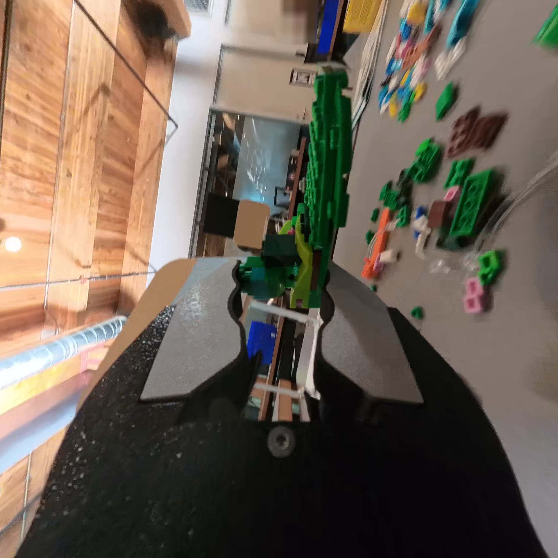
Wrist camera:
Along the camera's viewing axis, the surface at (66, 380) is 99.2 in out.
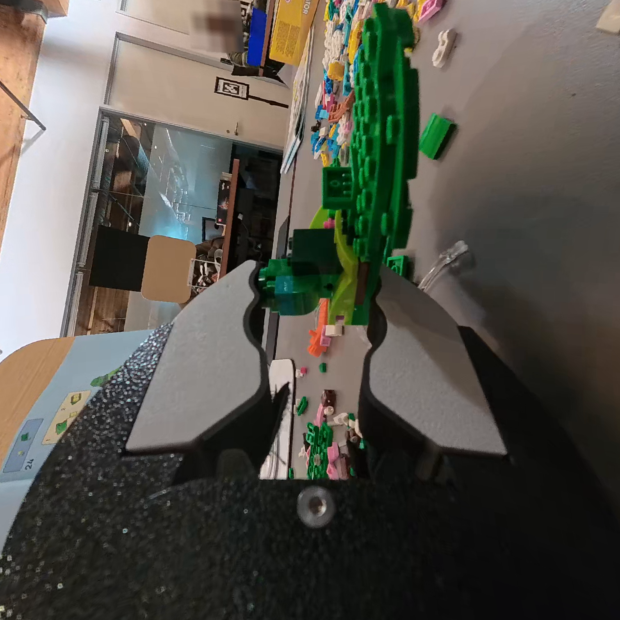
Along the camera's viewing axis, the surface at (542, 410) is 2.8 in out.
